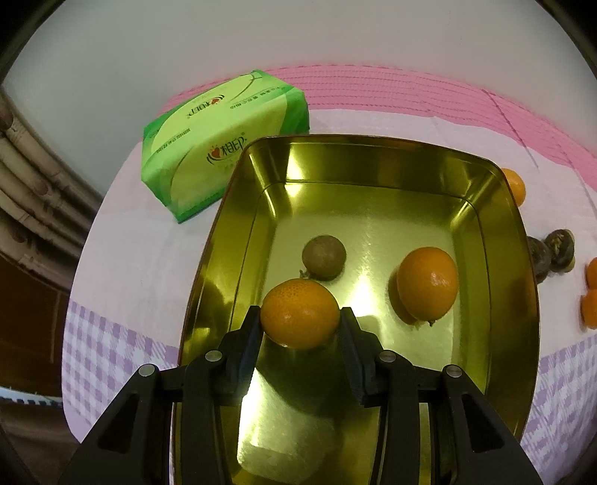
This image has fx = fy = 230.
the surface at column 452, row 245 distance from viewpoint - 135 mm.
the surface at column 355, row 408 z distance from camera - 108 mm.
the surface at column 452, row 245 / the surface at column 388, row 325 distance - 72 mm.
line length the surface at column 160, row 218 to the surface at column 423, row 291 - 216 mm.
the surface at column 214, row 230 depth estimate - 110 mm.
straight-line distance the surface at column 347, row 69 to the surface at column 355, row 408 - 390 mm.
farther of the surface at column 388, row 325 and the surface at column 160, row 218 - The surface at column 160, row 218.
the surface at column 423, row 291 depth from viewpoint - 100 mm.
